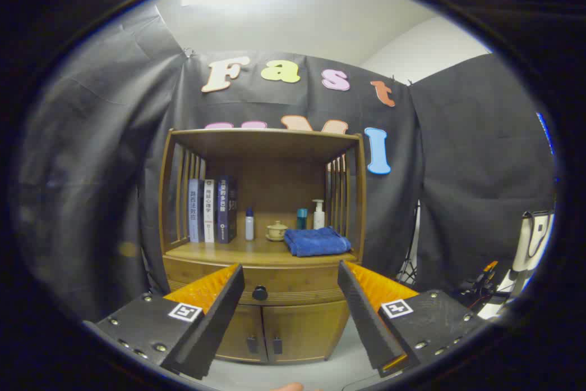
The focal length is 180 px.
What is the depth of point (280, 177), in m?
0.802
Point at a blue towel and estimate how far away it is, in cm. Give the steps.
Pixel: (311, 242)
Endpoints: (287, 243), (348, 239)
Size in pixels = √((348 − 287)² + (243 − 239)²) = 61 px
Actual size ≈ 18.1 cm
Depth = focal length × actual size ÷ size in pixels = 180 × 18.1 ÷ 61 = 53.4 cm
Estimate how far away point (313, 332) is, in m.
0.429
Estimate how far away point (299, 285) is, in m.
0.421
